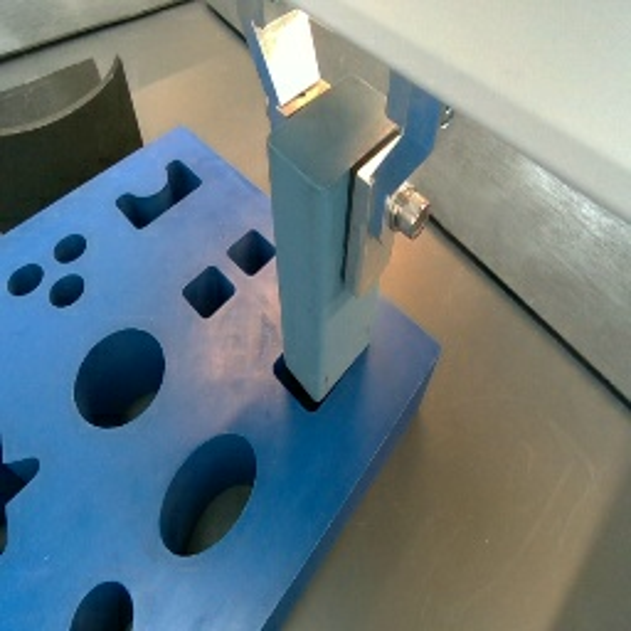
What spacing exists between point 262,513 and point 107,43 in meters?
0.475

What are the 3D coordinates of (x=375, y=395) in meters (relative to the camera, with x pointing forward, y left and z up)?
(0.189, -0.033, -0.028)

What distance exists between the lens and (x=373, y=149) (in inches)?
4.63

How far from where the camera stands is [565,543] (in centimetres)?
20.6

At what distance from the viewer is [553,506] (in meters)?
0.215

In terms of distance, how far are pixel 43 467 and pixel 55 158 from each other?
0.200m

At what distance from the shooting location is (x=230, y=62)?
43.7 cm

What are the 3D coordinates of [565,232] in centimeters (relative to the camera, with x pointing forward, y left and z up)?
(26.6, -17.9, 4.4)

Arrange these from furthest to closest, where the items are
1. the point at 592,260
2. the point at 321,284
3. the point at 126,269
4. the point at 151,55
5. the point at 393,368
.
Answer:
the point at 151,55
the point at 592,260
the point at 126,269
the point at 393,368
the point at 321,284

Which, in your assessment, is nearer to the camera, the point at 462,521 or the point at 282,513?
the point at 282,513

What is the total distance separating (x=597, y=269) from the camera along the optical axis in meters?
0.254

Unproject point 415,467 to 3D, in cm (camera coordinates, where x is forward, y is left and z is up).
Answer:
(22.3, -6.2, -6.5)

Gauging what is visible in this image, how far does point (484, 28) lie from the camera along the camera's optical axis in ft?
0.212

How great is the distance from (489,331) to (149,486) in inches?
8.95

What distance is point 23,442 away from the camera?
17.1 cm

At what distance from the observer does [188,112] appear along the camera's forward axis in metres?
0.386

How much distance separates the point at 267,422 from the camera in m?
0.180

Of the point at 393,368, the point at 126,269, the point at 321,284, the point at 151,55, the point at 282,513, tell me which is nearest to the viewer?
the point at 321,284

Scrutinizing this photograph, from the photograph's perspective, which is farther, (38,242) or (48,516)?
(38,242)

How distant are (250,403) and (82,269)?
0.393 feet

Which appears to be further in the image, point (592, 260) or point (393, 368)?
point (592, 260)

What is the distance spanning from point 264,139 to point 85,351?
23.4cm
